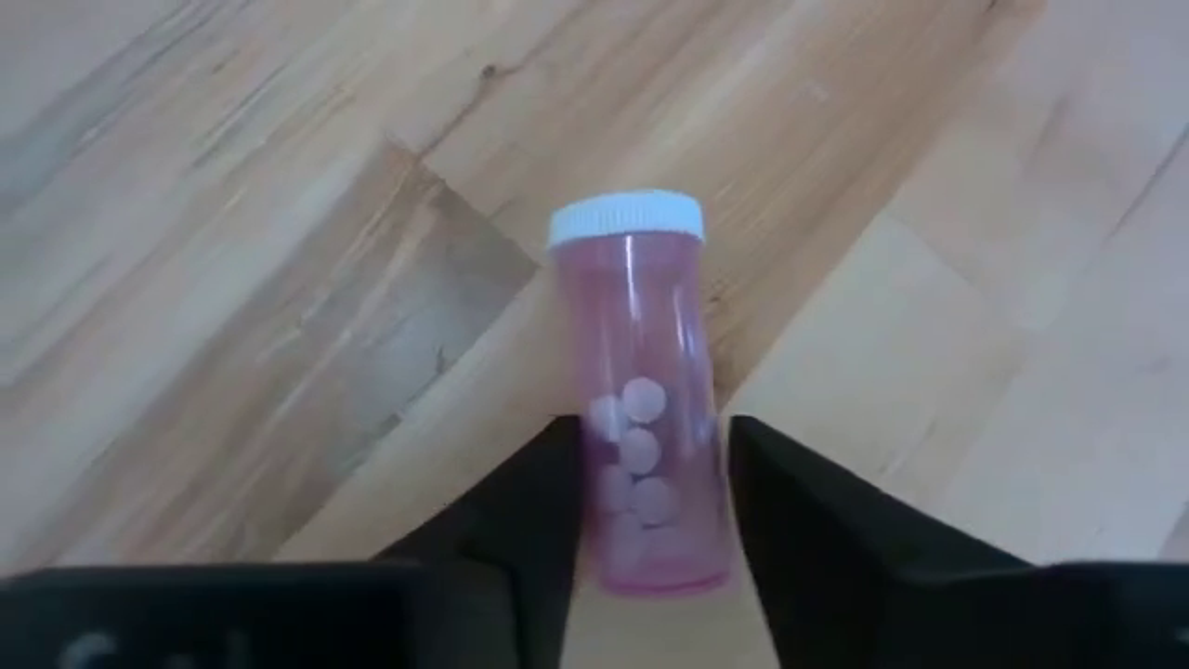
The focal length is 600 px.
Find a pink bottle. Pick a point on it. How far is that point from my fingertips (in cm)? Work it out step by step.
Where the fingertips would meet: at (656, 445), depth: about 11.0 cm
Pink bottle: at (625, 235), depth: about 9.9 cm
Ahead = object depth - fingertip depth = 9.9 - 11.0 = -1.1 cm
Right of the fingertips: about -0.6 cm
Down from the fingertips: about -3.6 cm
Total distance = sqrt(ahead^2 + right^2 + down^2) = sqrt((-1.1)^2 + (-0.6)^2 + (-3.6)^2) = 3.8 cm
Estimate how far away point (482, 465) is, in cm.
10.8
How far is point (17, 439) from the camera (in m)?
0.099
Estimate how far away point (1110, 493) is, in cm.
12.3
